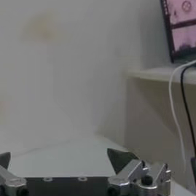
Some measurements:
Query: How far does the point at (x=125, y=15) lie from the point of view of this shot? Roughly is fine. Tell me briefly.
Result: It's about 729 mm away.
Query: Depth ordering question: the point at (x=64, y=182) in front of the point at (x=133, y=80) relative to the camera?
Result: Yes
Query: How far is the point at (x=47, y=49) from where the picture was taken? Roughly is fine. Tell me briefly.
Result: Approximately 642 mm.
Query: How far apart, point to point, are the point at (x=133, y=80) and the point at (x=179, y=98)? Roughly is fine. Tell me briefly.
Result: roughly 142 mm
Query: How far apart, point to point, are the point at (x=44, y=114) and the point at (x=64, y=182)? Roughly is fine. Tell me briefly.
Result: The distance is about 513 mm.
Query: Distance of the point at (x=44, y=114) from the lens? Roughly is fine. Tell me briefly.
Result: The point at (x=44, y=114) sits about 657 mm away.
